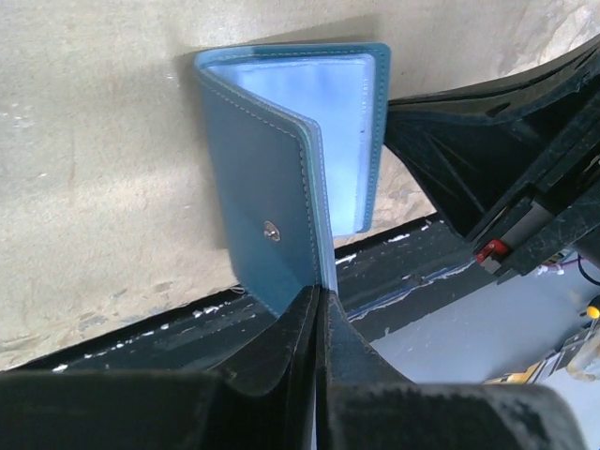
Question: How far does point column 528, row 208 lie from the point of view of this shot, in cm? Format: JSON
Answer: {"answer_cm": 13.7}

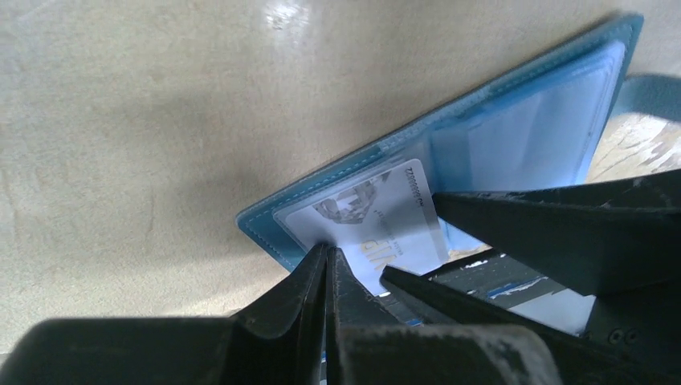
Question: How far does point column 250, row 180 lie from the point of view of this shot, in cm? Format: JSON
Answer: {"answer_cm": 11.4}

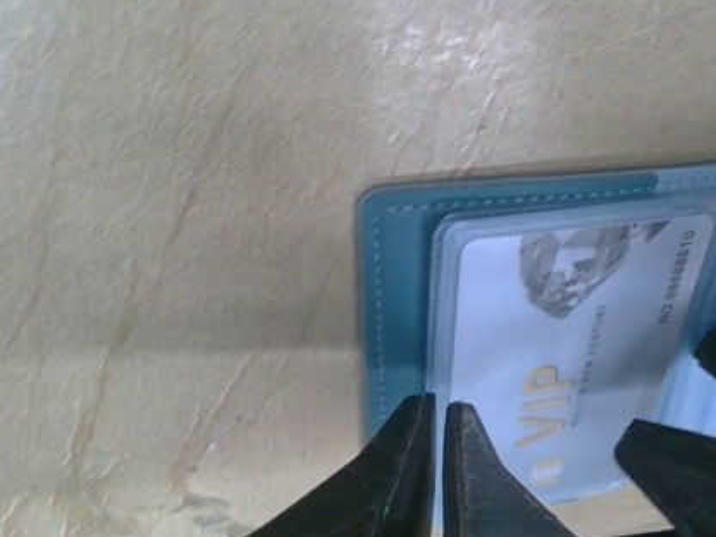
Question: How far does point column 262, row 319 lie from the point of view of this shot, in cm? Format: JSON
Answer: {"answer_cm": 15.1}

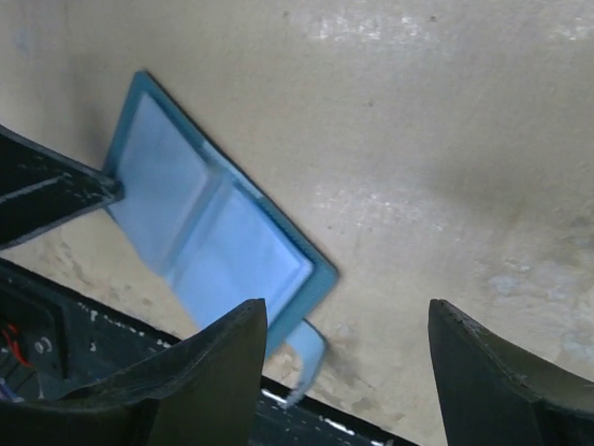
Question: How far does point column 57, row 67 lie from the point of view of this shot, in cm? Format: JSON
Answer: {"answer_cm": 31.1}

